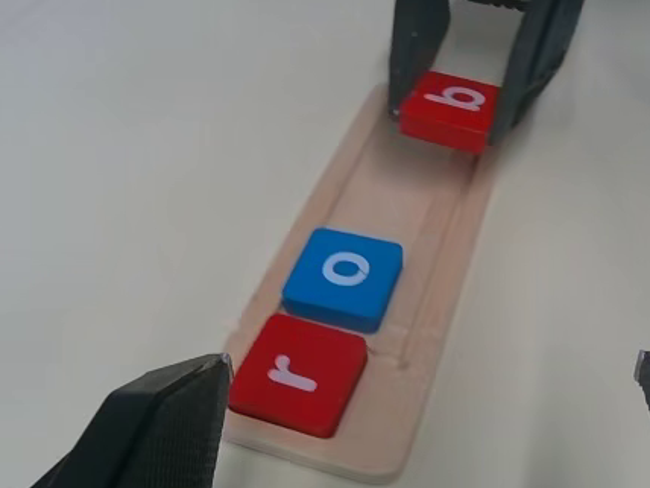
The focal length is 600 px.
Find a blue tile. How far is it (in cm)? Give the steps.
Position in the image: (345, 274)
Edge pixels: (295, 265), (392, 291)
Apparent span = sqrt((392 - 295)^2 + (291 - 265)^2) = 100 px
Real span: about 3.2 cm
Depth = focal length * real span / apparent span = 600 * 3.2 / 100 = 19.2 cm
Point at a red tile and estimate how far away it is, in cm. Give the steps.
Position in the image: (301, 370)
Edge pixels: (244, 358), (350, 390)
Apparent span = sqrt((350 - 244)^2 + (390 - 358)^2) = 111 px
Real span: about 3.3 cm
Depth = focal length * real span / apparent span = 600 * 3.3 / 111 = 17.8 cm
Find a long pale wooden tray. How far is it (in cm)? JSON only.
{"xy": [395, 187], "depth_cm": 22.5}
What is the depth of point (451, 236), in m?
0.21
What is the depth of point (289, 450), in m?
0.16
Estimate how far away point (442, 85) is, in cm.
22.3
